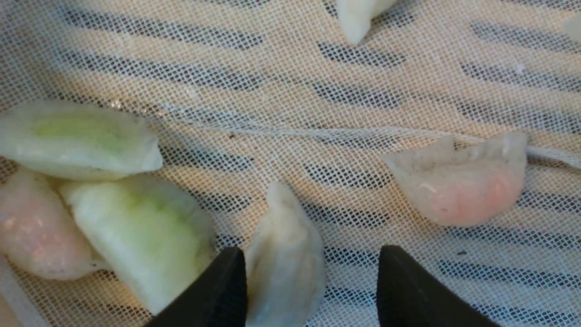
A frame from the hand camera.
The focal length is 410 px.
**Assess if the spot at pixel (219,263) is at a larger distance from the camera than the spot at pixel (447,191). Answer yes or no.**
No.

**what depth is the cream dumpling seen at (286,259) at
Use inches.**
About 4.8 in.

